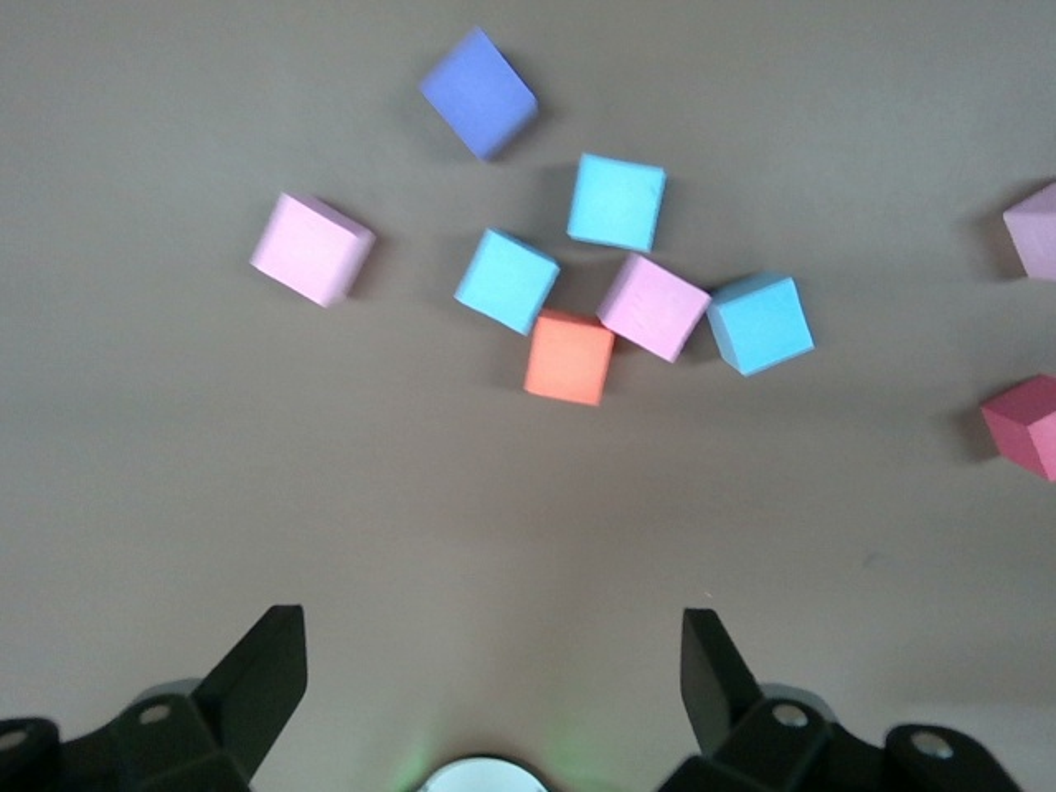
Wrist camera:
Operator: If the image is rotated 180 degrees, which side of the light blue block at 507,281 does the light blue foam cube at 756,317 end up on: right or left? Format: JSON
Robot: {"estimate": "left"}
Operator: Is the x-value of the light blue foam cube at 756,317 larger than that of the light blue block at 507,281 in the image? Format: JSON
Robot: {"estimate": "yes"}
